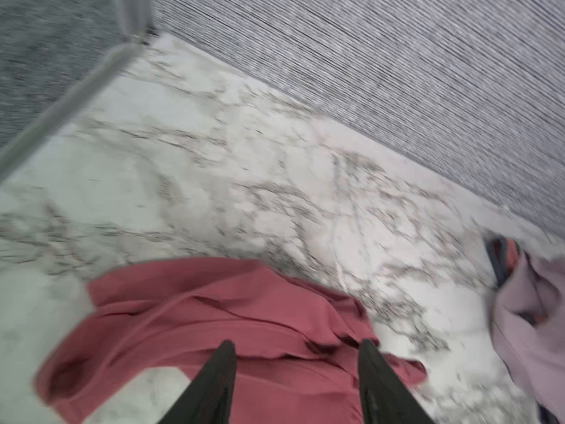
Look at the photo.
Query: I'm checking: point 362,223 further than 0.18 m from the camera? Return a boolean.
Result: True
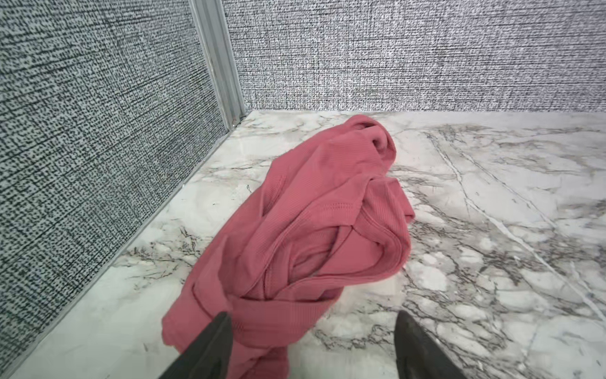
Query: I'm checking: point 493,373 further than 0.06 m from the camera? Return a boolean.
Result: True
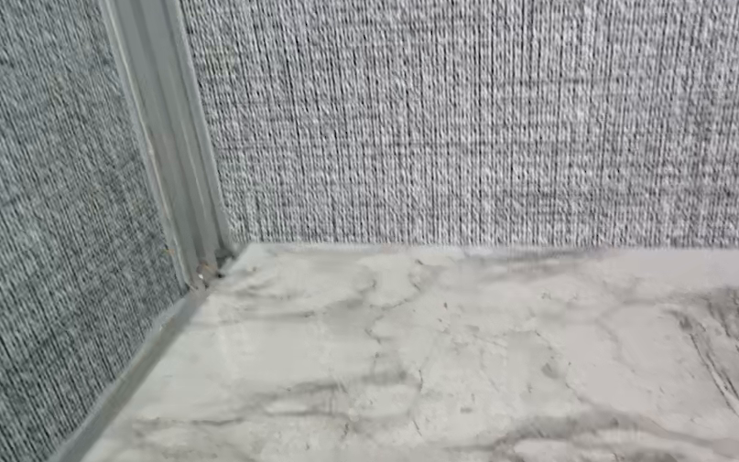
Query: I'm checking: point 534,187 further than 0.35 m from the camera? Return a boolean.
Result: True
